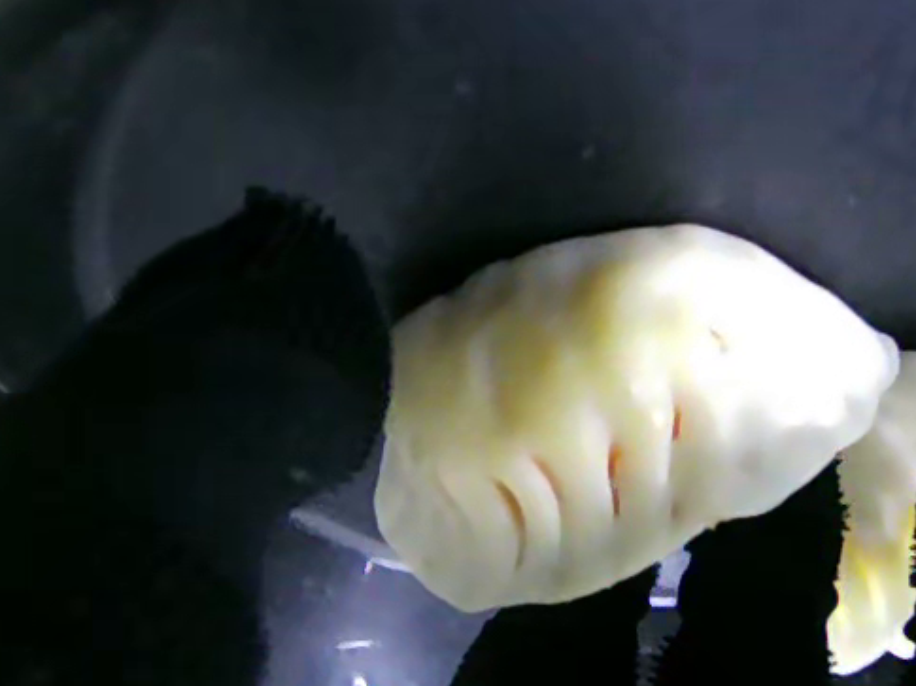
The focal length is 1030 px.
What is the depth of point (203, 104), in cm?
9.8
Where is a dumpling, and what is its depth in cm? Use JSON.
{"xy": [639, 378], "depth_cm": 10.9}
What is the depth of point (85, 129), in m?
0.10
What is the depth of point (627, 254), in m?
0.11
